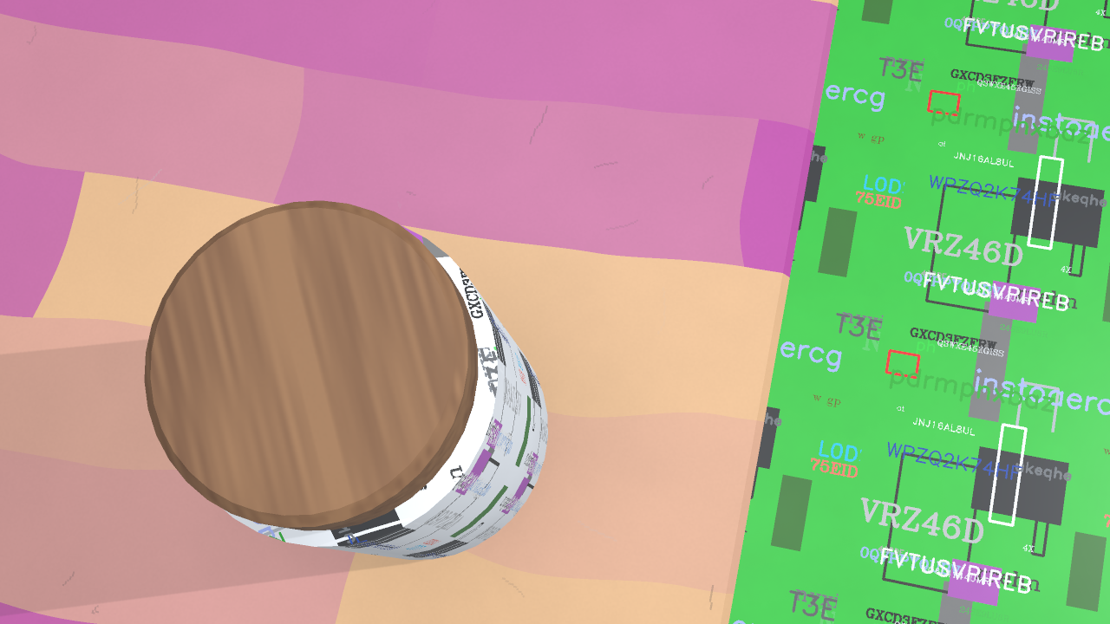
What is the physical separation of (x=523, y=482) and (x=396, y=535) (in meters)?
0.063

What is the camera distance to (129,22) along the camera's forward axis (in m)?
0.377

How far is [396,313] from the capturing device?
0.235 metres

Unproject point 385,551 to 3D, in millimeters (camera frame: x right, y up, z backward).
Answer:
(-36, -51, -278)

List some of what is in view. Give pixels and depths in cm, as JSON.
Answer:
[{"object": "jar", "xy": [343, 386], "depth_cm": 23.3}]

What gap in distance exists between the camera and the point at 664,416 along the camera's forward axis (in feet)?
1.101

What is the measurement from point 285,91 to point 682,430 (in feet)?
0.481

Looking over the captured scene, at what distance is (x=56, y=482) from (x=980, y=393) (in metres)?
1.052

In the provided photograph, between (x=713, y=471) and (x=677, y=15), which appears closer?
(x=713, y=471)

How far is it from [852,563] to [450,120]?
3.176 ft

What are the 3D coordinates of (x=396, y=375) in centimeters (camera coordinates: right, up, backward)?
(-2.8, -1.1, -23.2)

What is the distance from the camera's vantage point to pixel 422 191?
35.6 centimetres

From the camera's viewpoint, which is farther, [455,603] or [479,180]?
[479,180]

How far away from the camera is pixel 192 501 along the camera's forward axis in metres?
0.345

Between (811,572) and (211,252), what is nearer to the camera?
(211,252)

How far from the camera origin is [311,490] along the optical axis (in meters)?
0.230

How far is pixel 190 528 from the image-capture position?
343mm

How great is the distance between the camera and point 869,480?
124.4 centimetres
